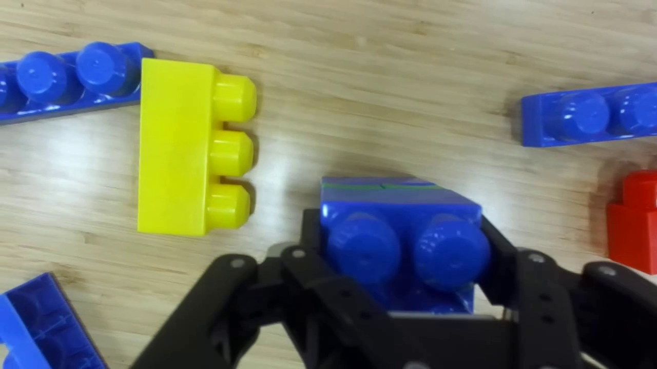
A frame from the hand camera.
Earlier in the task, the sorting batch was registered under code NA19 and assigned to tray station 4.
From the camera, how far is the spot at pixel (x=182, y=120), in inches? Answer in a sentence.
The camera is 8.2 inches from the spot at pixel (x=182, y=120).
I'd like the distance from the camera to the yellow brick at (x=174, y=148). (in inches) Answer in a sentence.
It's about 8.3 inches away.
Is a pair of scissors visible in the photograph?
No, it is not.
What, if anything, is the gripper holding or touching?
The gripper is holding a blue toy brick.
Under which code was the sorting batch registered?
NA19
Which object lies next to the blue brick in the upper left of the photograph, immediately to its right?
A yellow toy brick lies immediately to its right.
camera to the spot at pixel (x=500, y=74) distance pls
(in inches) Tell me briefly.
Close to 9.3 inches.
